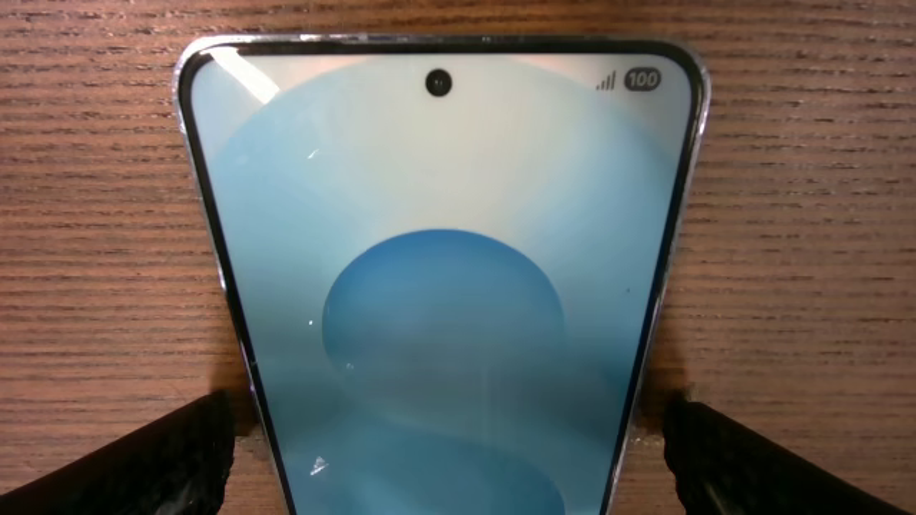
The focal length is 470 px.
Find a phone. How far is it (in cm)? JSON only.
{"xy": [444, 176], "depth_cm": 6.7}
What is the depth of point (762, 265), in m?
0.08
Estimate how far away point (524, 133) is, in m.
0.07
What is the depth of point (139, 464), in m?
0.07
